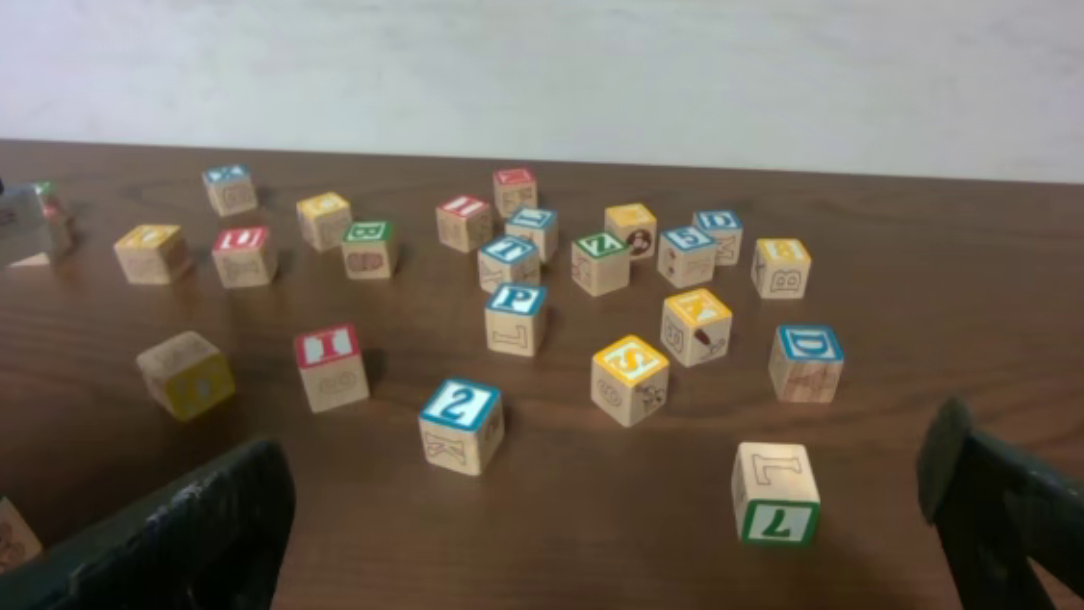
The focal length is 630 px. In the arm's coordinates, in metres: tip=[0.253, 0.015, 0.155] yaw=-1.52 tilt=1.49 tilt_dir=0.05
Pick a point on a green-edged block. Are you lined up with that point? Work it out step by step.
Green-edged block: at (776, 493)
Where the gripper would land if lowered vertically: below the picture
Gap right in the picture ≈ 0.072 m
Gap up in the picture ≈ 0.107 m
Picture right, in the arm's axes = (cos(yaw), sin(yaw)) = (cos(-1.52), sin(-1.52)) = (0.051, -0.999)
Picture up, in the arm's axes = (-sin(yaw), cos(yaw)) = (0.999, 0.051)
Move = gap right × picture right + gap up × picture up = 0.072 × (0.051, -0.999) + 0.107 × (0.999, 0.051) = (0.111, -0.066) m
New position = tip + move = (0.253, 0.015) + (0.111, -0.066) = (0.364, -0.051) m
Length of the move = √(0.111² + (-0.066)²) = 0.129 m
Lined up (within 0.02 m)? 0.129 ≥ 0.02, so no
